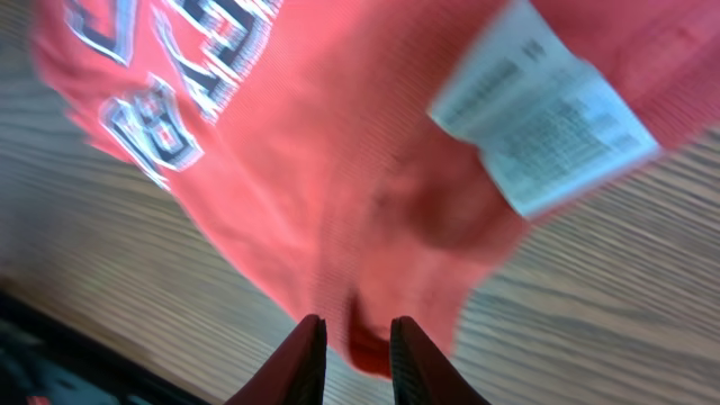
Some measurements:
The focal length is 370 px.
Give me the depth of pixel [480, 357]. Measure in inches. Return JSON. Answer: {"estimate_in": 7.4}
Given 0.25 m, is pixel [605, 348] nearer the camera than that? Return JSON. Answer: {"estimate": true}
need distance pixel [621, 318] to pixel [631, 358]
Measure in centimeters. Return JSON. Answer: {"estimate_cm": 2.1}
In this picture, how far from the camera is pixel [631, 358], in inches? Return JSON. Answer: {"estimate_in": 6.5}
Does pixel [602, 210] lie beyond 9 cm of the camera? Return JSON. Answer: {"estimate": true}
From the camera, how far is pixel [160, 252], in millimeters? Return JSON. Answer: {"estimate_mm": 228}
